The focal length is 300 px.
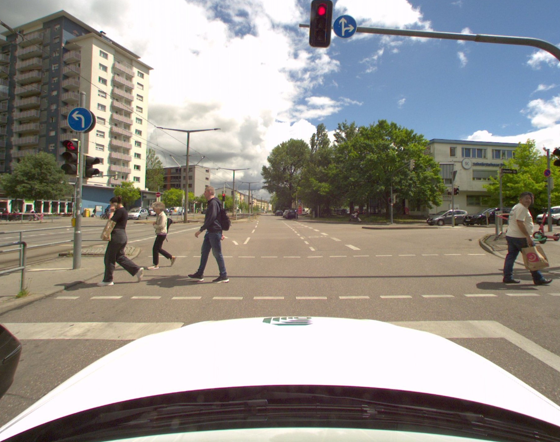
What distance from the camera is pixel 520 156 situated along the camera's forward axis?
38809 mm

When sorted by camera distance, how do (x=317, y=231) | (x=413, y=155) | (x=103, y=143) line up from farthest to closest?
(x=103, y=143) > (x=413, y=155) > (x=317, y=231)

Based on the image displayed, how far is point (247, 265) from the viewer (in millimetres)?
7930

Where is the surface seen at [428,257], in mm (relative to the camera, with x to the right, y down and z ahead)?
(4264, 1025, 8566)

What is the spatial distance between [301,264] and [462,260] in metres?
4.30

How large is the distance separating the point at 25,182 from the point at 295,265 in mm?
46444

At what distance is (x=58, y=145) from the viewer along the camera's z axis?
60672mm

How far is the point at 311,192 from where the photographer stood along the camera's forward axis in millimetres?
44735

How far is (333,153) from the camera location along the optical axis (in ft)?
151

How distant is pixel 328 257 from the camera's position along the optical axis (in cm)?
889

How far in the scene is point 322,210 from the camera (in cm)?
4792

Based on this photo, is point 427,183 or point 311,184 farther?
point 311,184

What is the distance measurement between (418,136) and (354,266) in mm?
32511

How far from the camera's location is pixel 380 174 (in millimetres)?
33538

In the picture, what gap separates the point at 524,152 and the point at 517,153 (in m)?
4.16

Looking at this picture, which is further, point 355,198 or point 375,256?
point 355,198

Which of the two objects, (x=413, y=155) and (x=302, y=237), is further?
(x=413, y=155)

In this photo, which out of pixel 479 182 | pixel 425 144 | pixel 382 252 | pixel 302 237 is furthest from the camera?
pixel 479 182

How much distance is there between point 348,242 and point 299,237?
3377 mm

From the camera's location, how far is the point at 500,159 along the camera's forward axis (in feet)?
131

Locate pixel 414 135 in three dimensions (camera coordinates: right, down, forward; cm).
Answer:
(1505, -936, 3256)

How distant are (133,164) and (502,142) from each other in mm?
70462

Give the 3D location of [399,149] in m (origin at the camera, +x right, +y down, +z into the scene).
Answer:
(14.15, -8.34, 34.68)
